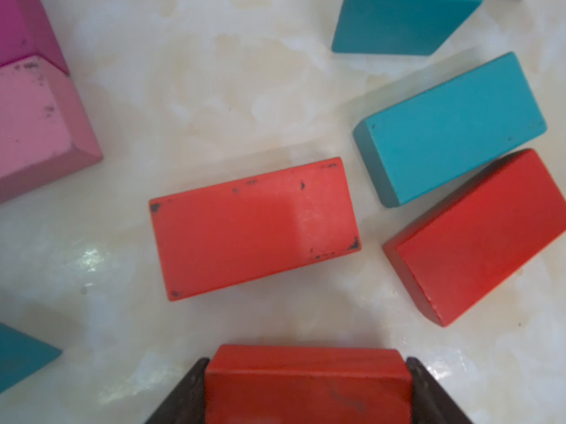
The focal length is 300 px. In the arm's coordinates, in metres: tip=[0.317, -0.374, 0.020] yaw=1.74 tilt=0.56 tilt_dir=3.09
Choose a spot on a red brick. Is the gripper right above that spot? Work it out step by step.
Red brick: at (308, 417)
Going straight down, the gripper lands at: (309, 375)
Gap right in the picture ≈ -0.003 m
Gap up in the picture ≈ -0.004 m
Picture right, in the arm's axes = (cos(yaw), sin(yaw)) = (cos(1.74), sin(1.74)) = (-0.168, 0.986)
Picture up, in the arm's axes = (-sin(yaw), cos(yaw)) = (-0.986, -0.168)
Move = gap right × picture right + gap up × picture up = -0.003 × (-0.168, 0.986) + (-0.004) × (-0.986, -0.168) = (0.004, -0.002) m
Goal = tip + move = (0.317, -0.374) + (0.004, -0.002) = (0.321, -0.376) m
Length of the move = √(0.004² + (-0.002)²) = 0.004 m
Lined up (within 0.02 m)? 0.004 < 0.02, so yes
